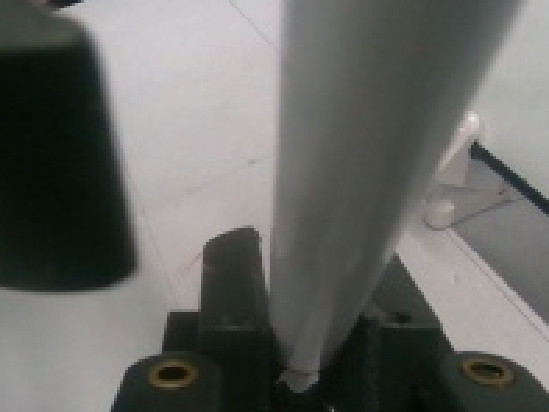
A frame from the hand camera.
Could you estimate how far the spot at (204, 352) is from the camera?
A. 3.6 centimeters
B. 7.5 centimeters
B
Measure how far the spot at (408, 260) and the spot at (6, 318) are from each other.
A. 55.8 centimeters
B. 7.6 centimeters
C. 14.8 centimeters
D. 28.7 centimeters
C
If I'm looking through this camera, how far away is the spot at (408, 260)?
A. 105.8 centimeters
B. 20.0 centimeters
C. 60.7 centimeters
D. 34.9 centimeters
B
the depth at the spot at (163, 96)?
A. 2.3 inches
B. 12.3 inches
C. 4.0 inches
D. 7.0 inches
B
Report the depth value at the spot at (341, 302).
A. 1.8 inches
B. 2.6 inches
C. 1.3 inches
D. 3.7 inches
B
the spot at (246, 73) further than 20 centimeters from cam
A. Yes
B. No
A
